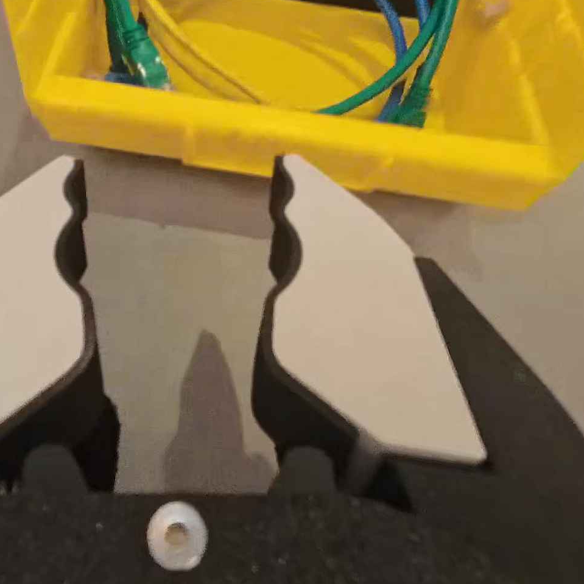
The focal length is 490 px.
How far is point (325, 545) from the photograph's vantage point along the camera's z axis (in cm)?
5.7

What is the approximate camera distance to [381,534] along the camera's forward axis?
0.059 meters

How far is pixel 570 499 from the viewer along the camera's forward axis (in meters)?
0.071

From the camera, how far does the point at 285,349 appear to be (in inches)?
3.07

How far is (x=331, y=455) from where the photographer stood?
0.075 m

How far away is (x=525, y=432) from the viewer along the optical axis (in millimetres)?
76

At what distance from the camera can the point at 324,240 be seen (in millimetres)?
99

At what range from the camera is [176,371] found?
0.188 metres
